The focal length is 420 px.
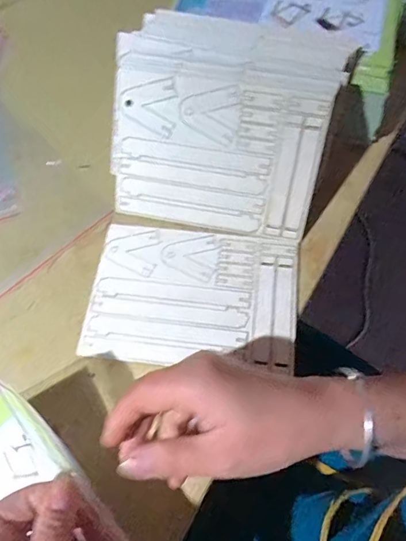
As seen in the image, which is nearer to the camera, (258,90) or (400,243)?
(258,90)

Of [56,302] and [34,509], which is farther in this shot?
[56,302]

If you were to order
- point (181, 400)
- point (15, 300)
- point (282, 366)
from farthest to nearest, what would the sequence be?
point (15, 300) → point (282, 366) → point (181, 400)

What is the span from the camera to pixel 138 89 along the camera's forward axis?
36.2cm

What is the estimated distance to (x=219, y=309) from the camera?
0.367 meters

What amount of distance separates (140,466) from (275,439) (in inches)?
3.22

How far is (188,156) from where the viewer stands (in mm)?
378

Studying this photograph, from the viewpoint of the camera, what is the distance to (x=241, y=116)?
0.355 metres

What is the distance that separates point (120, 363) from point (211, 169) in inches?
7.38

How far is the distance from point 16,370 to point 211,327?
16.5 centimetres

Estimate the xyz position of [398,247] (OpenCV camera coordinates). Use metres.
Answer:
(0.665, -0.079, 1.435)

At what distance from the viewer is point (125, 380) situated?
1.138ft

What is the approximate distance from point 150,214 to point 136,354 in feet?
0.447

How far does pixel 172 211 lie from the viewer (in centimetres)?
40.3

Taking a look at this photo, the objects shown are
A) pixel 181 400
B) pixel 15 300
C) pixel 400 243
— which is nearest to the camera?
pixel 181 400

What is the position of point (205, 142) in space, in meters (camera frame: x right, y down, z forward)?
(0.002, -0.113, 0.371)

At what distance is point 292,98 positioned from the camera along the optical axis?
13.54 inches

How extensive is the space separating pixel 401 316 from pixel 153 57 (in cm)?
139.3

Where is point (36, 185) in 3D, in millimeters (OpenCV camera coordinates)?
(-169, -87, 428)

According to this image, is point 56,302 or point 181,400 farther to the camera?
point 56,302

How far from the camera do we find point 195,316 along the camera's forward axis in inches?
14.40

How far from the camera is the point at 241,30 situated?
1.237 feet

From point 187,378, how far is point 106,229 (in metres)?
0.201
